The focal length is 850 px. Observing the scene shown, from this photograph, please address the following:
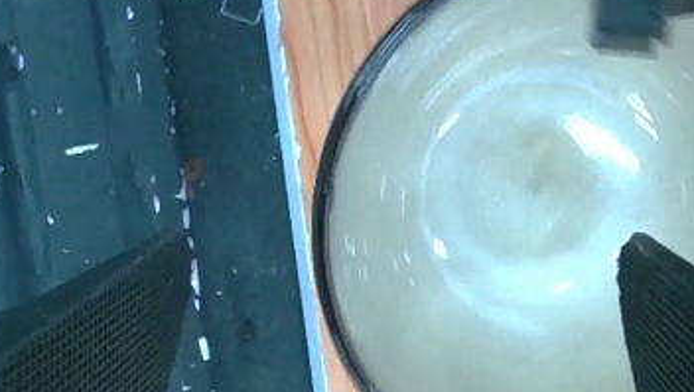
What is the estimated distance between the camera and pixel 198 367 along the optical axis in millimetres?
272

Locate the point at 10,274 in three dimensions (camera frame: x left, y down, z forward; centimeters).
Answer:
(9.4, 2.2, 25.2)

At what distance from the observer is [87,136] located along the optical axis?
0.254 metres

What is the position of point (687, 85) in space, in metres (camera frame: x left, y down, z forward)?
(-0.087, -0.028, 0.208)

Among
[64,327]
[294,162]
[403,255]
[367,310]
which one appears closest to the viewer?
[64,327]

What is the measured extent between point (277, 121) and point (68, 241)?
2.83 inches

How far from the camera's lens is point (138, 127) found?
0.847 ft

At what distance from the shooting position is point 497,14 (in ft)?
0.618

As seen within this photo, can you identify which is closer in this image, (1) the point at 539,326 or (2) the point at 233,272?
(1) the point at 539,326

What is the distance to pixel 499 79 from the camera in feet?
0.720

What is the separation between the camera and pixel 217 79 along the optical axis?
0.918ft

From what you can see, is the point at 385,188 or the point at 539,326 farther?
the point at 539,326

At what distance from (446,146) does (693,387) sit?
0.417 ft

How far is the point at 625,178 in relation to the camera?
0.231 metres

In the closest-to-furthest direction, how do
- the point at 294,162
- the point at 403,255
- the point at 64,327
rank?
the point at 64,327 < the point at 403,255 < the point at 294,162

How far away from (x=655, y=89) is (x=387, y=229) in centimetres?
8.0

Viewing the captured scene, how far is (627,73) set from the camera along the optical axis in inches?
8.60

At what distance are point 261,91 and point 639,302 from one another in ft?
0.563

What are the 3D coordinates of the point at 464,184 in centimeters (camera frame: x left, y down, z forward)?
(-3.3, -0.3, 23.1)

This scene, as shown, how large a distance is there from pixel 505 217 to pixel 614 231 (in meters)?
0.031

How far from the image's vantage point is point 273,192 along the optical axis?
0.281 m

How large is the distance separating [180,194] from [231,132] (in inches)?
1.14
